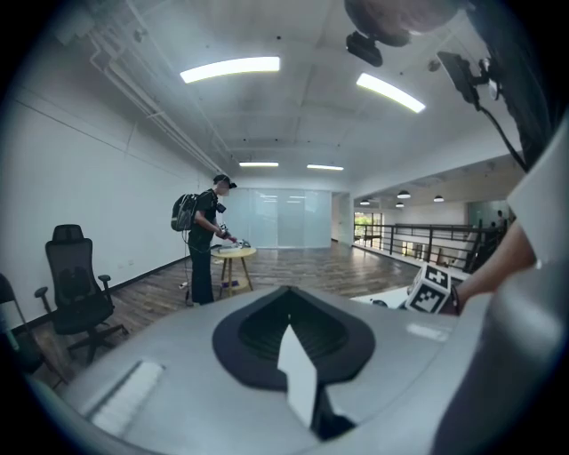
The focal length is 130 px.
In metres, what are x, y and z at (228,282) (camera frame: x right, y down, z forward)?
(-0.702, 0.744, 1.526)

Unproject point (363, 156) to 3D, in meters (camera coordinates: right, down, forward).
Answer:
(2.654, -2.225, 3.881)

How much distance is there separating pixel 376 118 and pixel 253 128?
2911mm

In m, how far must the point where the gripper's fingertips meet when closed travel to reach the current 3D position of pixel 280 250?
4.231

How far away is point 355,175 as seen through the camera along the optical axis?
4462 mm

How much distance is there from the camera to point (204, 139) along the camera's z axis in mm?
2860

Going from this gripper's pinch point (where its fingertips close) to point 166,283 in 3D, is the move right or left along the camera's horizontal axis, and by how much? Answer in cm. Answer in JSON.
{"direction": "left", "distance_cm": 185.4}

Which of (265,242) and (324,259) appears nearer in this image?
(324,259)

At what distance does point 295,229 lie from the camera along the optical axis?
450.4cm

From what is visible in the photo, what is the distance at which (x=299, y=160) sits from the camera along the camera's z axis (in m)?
4.416

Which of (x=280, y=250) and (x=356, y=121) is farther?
(x=280, y=250)

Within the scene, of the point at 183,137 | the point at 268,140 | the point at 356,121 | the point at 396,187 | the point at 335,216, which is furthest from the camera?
the point at 335,216

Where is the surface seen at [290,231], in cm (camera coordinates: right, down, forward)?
(20.1, 29.4, 449.0)

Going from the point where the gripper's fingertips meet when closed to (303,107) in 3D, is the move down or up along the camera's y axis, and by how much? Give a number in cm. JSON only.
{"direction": "up", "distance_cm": 244.0}

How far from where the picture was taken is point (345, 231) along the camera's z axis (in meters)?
4.959

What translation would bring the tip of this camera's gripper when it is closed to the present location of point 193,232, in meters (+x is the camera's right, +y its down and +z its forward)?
(-0.891, 0.041, 1.049)

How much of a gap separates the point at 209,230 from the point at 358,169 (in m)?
4.937

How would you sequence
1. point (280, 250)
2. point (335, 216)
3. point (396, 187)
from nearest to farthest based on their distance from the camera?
point (396, 187), point (280, 250), point (335, 216)

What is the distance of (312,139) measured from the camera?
3.349 meters

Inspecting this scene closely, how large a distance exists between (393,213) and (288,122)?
491.7 centimetres

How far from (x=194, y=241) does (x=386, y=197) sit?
588.4 cm

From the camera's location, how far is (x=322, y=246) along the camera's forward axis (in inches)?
180.37

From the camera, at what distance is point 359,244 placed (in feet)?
14.807

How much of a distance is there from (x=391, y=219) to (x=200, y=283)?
236.41 inches

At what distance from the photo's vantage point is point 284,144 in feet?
11.765

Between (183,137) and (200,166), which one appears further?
(200,166)

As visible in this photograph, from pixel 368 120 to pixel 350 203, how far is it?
112.74 inches
